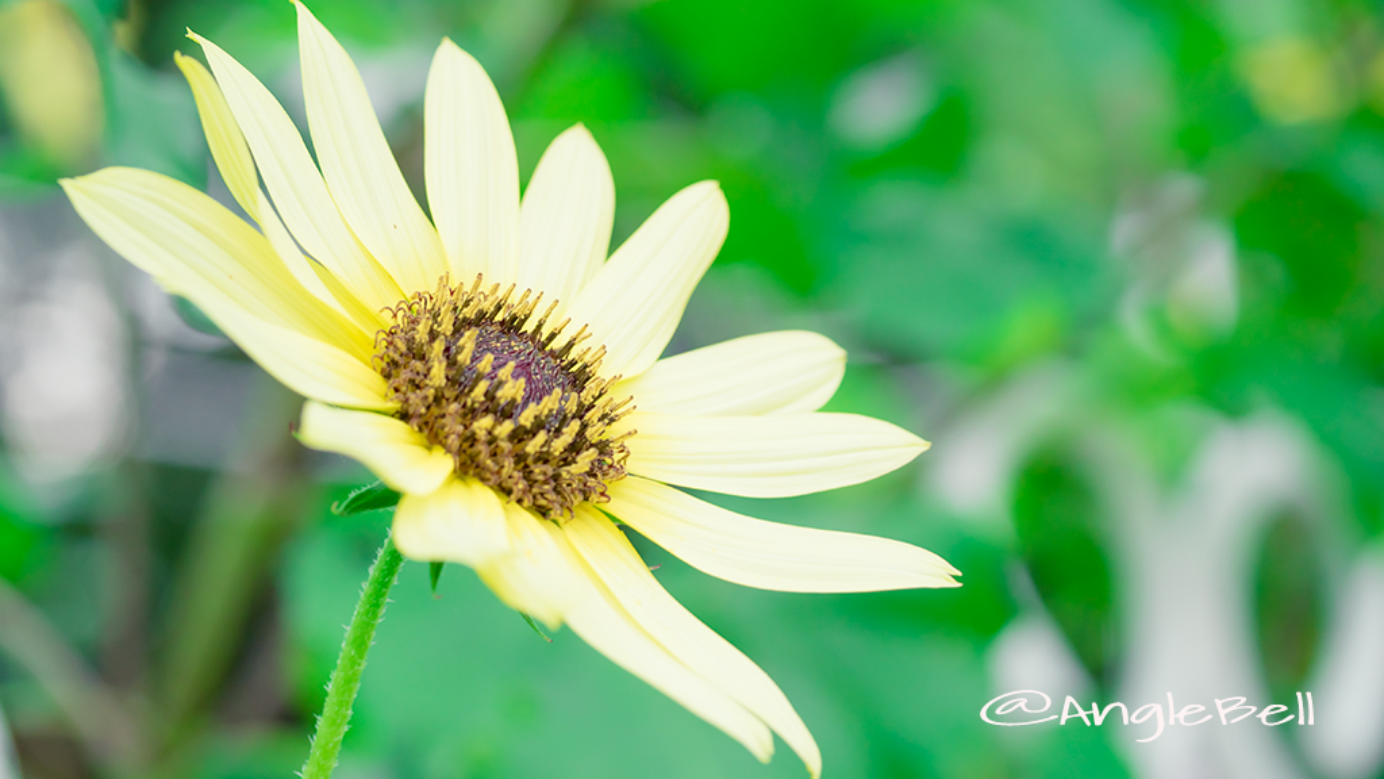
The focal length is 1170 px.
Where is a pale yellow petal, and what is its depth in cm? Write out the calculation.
Position in the image: (771, 547)
Edges: (606, 507), (957, 586)
Size in the image = √((957 - 606)² + (586 - 507)²) = 360 px
Physical size ≈ 2.7 cm
Depth = focal length · physical size / size in the image = 1170 · 2.7 / 360 = 8.8 cm
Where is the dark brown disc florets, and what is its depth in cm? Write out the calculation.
Position in the image: (504, 395)
Edges: (396, 307), (618, 479)
Size in the image = √((618 - 396)² + (479 - 307)²) = 281 px
Physical size ≈ 2.3 cm
Depth = focal length · physical size / size in the image = 1170 · 2.3 / 281 = 9.6 cm
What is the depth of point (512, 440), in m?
0.094
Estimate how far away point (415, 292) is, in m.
0.098
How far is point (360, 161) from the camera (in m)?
0.092
